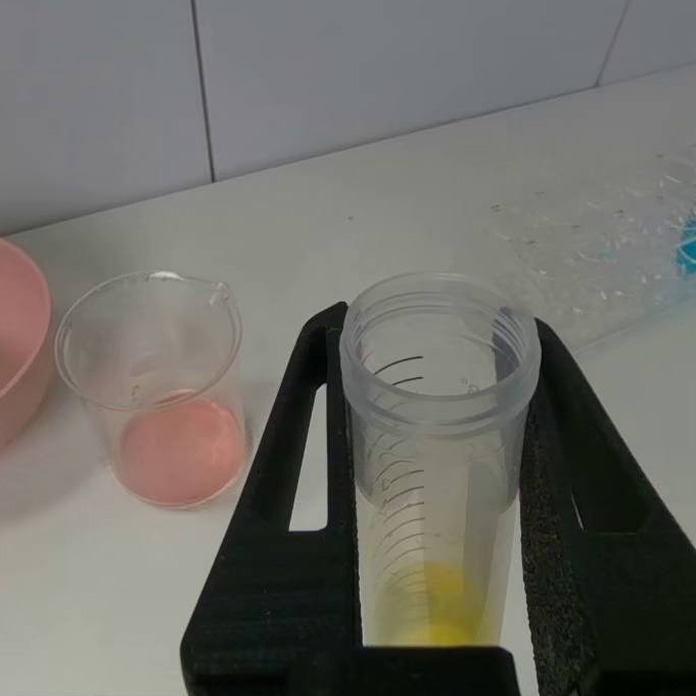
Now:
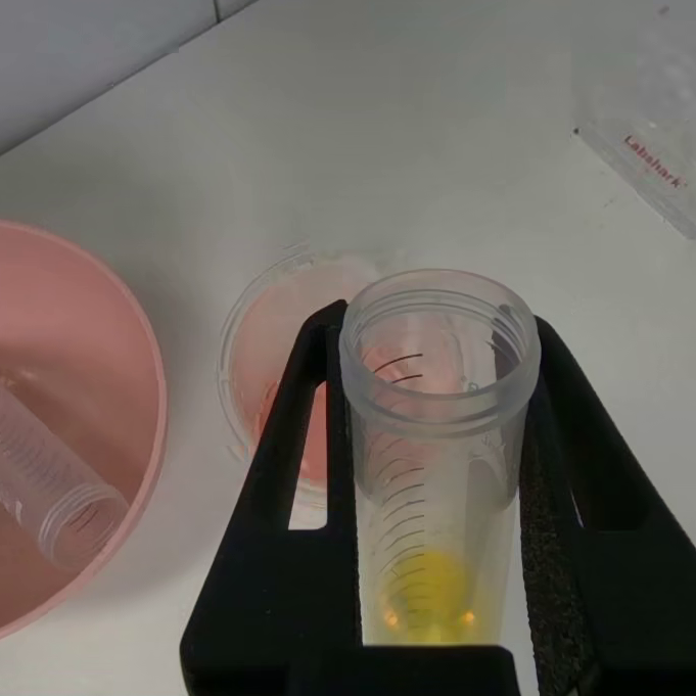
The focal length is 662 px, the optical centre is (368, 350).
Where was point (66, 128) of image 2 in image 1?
[78, 222]
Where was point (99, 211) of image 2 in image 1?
[75, 275]
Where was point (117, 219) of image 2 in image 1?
[85, 282]
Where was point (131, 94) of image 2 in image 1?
[131, 211]
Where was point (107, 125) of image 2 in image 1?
[106, 226]
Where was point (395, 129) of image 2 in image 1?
[308, 266]
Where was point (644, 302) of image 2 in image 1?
hidden
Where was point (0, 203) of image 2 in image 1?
hidden
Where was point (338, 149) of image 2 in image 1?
[261, 271]
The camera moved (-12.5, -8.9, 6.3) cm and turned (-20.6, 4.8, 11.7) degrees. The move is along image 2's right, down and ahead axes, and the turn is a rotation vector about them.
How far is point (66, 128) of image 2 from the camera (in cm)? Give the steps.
Same point in image 1: (78, 222)
Lens distortion: small
Without the rotation = (78, 222) rotated by (20.6, -4.8, -11.7) degrees = (-87, 17)
Disparity in x = -87 - 66 = -153 px
Pixels from centre = -87 - 368 = -455 px
Depth = (focal length · move right - pixels from centre · move ahead) / disparity = (662 · (-12.5) - (-455) · 6.3) / (-153) = (-8275 - (-2866.5)) / (-153) = -5408.5 / (-153) = 35.3 cm
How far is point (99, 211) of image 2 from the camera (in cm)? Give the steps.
Same point in image 1: (75, 275)
Lens distortion: small
Without the rotation = (75, 275) rotated by (20.6, -4.8, -11.7) degrees = (-65, 84)
Disparity in x = -65 - 99 = -164 px
Pixels from centre = -65 - 368 = -433 px
Depth = (focal length · move right - pixels from centre · move ahead) / disparity = (662 · (-12.5) - (-433) · 6.3) / (-164) = (-8275 - (-2727.9)) / (-164) = -5547.1 / (-164) = 33.8 cm
